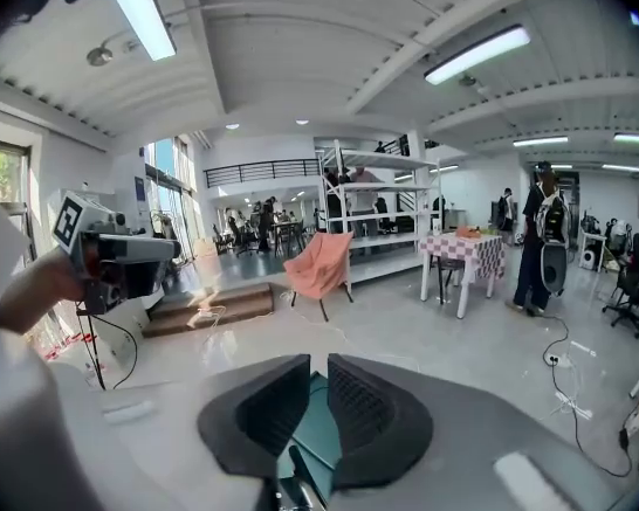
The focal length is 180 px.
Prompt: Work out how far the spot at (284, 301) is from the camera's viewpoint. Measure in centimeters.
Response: 239.6 centimeters

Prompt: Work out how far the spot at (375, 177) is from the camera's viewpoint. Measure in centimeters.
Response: 296.4 centimeters

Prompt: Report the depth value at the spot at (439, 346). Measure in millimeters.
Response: 1185 millimeters

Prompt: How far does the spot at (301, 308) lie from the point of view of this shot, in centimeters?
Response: 216.8 centimeters

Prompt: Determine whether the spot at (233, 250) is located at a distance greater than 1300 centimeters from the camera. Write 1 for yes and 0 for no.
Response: 0

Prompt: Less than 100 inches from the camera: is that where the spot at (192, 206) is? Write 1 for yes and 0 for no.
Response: 0

